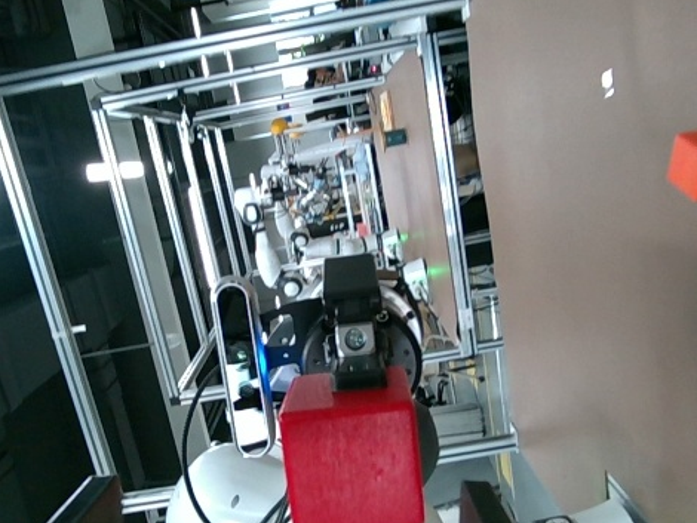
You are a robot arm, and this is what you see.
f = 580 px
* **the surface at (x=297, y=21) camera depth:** 1.345 m
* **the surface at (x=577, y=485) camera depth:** 1.168 m
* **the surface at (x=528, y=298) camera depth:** 1.291 m
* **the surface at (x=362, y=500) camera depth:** 0.218 m
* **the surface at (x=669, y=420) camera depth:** 0.754 m
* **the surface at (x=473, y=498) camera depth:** 0.135 m
